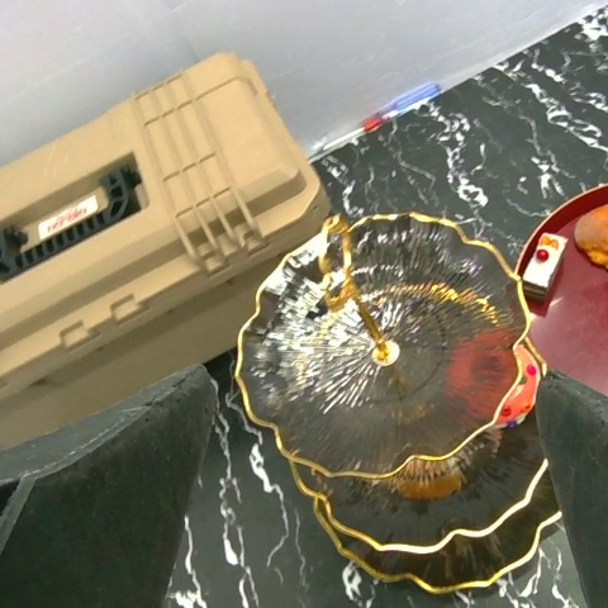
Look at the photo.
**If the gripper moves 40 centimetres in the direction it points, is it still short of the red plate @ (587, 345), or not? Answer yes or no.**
no

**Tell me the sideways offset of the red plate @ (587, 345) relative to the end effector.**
8.2 inches right

